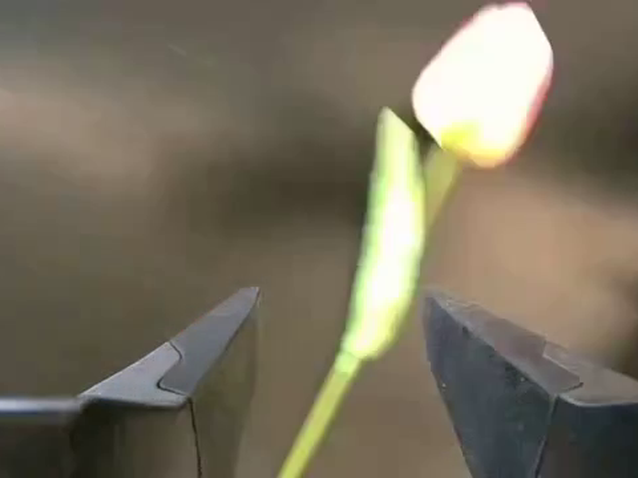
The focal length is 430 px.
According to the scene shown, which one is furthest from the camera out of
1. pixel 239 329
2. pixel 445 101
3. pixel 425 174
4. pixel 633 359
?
pixel 633 359

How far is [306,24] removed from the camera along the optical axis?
16.6cm

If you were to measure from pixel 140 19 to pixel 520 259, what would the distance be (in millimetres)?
187

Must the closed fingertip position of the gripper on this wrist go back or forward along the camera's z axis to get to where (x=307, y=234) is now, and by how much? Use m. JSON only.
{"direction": "forward", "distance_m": 0.078}

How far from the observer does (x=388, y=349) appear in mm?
203

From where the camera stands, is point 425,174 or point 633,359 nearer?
point 425,174

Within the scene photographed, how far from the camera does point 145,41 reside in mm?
166

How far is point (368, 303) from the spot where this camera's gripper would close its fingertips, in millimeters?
85

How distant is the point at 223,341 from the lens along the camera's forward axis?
0.242 ft

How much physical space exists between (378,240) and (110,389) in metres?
0.139

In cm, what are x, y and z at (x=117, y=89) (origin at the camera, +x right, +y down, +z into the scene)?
(-8.1, -6.0, 17.0)

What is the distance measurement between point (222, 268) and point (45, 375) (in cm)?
10.2

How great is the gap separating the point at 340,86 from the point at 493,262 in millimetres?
101

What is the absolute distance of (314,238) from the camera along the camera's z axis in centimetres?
18.8

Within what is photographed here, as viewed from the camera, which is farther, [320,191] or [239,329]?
[320,191]

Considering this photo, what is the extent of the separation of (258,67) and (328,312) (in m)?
0.109

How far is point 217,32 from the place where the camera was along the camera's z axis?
16.6 cm

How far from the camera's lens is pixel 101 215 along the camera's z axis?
183 millimetres

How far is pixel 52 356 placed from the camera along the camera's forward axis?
0.199m

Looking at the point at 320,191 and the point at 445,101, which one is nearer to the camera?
the point at 445,101

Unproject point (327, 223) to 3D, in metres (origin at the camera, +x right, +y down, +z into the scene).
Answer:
(0.004, -0.007, 0.187)

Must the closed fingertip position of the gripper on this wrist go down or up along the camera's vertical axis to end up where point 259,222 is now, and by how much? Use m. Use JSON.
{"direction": "up", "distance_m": 0.025}

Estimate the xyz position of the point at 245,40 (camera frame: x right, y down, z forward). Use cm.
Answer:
(-2.9, -7.8, 16.7)

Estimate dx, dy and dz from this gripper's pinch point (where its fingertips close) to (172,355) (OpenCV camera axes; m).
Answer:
(-0.032, 0.001, -0.041)

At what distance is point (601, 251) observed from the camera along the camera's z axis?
19.3cm

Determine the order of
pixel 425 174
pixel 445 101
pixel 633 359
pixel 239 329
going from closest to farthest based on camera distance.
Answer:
1. pixel 239 329
2. pixel 445 101
3. pixel 425 174
4. pixel 633 359

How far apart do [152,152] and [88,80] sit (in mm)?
37
